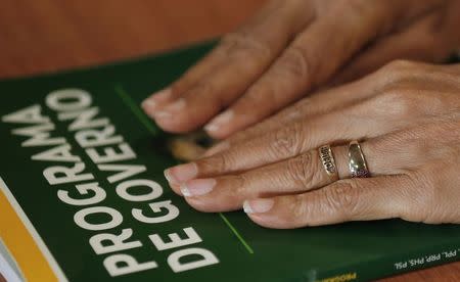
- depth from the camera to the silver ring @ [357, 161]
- approximately 61.1 cm
